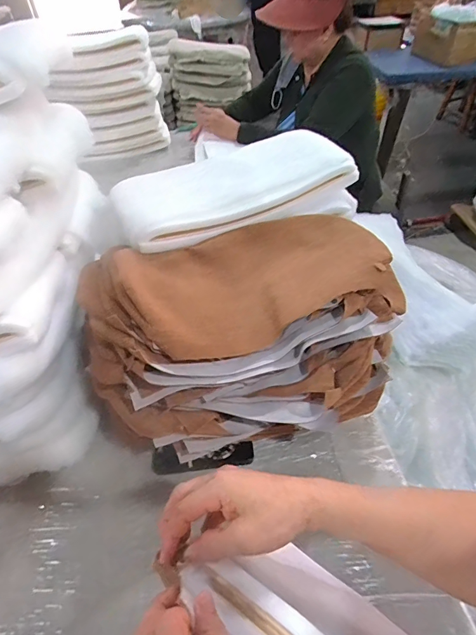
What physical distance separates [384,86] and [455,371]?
63.45 inches

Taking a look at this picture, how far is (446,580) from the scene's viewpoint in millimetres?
353

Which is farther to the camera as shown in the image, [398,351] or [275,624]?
[398,351]

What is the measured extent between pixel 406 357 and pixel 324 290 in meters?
0.539

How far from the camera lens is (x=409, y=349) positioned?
1014 millimetres

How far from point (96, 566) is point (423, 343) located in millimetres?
842

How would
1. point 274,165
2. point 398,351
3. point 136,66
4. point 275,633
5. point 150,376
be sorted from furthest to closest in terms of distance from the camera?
point 136,66
point 398,351
point 274,165
point 150,376
point 275,633

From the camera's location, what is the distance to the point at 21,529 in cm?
62.8

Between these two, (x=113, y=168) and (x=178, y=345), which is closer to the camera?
(x=178, y=345)

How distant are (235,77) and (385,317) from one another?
6.996 ft

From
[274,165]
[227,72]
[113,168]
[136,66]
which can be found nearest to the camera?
[274,165]

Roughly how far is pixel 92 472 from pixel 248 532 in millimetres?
404

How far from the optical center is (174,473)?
66.6 centimetres

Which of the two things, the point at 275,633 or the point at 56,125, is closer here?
the point at 275,633

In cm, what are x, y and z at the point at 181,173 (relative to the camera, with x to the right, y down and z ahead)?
(-11.1, -28.2, 79.3)

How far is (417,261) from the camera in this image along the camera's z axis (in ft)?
4.269

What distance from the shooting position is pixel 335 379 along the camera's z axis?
56.9 cm

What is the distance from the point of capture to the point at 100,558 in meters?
0.601

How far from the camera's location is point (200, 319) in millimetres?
590

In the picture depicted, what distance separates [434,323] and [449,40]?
1.630m

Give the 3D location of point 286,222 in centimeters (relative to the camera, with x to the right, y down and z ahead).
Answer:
(9.1, -17.7, 75.5)

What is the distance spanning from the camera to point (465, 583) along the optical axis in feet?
1.137

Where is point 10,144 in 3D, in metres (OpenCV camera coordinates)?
(-0.297, -0.226, 0.528)
